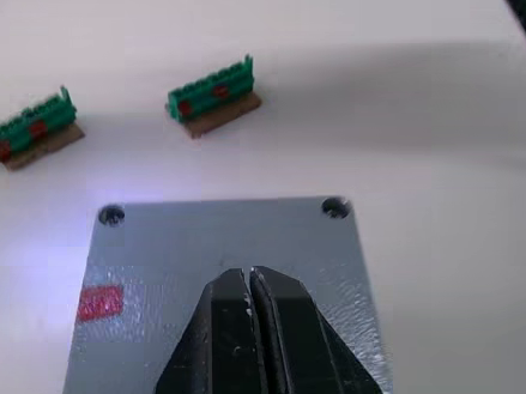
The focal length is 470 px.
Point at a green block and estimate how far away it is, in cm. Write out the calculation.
Pixel: (197, 97)
Opposite edges: (169, 110), (252, 72)
Span in pixels = √((252 - 169)² + (110 - 72)²) = 91 px
Physical span ≈ 4.6 cm
Depth = focal length × physical span / span in pixels = 470 × 4.6 / 91 = 23.8 cm
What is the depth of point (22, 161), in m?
0.231
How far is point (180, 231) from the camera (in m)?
0.129
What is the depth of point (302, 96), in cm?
24.8
